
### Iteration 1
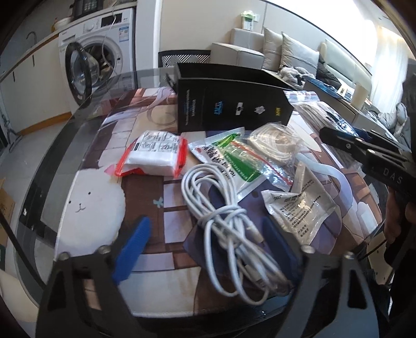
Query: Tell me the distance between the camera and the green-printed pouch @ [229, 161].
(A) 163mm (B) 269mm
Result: (A) 163mm
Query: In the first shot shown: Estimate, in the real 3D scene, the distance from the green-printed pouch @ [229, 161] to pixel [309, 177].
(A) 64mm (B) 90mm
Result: (B) 90mm
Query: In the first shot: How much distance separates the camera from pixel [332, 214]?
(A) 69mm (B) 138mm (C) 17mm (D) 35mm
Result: (B) 138mm

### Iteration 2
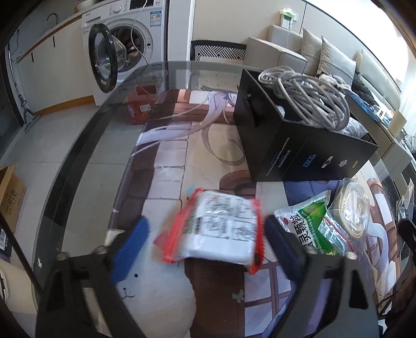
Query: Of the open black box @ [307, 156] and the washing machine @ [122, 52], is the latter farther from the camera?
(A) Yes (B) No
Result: (A) Yes

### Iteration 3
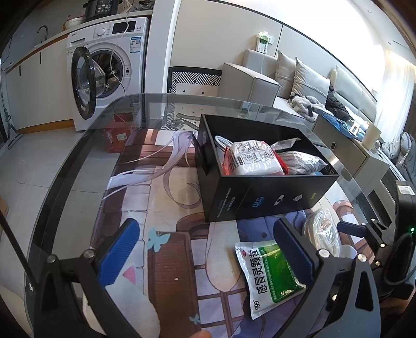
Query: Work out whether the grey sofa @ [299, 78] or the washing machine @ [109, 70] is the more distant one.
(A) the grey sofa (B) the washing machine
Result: (A) the grey sofa
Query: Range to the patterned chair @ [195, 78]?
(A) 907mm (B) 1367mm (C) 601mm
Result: (B) 1367mm
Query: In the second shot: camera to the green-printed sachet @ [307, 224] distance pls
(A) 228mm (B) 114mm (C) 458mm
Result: (B) 114mm
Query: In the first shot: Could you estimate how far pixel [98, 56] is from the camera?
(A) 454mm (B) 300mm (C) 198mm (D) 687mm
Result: (D) 687mm
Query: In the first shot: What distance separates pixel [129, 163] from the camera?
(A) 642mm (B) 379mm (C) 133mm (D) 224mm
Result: (C) 133mm
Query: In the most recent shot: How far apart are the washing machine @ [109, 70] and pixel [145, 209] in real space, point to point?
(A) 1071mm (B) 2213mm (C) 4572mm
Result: (A) 1071mm
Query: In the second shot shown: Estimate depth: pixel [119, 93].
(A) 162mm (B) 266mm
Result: (B) 266mm
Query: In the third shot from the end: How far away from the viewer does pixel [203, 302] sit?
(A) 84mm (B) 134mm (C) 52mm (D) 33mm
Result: (A) 84mm
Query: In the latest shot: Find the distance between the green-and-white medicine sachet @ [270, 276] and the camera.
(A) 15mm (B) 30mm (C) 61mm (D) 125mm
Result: (D) 125mm
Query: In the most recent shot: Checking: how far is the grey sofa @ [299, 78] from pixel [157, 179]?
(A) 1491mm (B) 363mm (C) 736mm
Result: (A) 1491mm
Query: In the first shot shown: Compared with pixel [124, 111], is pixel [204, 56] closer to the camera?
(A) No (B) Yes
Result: (A) No
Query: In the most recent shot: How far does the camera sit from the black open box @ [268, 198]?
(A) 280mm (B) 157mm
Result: (B) 157mm
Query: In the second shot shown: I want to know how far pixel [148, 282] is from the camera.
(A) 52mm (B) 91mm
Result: (B) 91mm
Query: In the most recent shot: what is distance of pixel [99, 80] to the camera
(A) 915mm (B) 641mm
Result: (B) 641mm
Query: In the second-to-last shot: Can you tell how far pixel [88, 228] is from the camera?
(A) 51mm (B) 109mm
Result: (B) 109mm
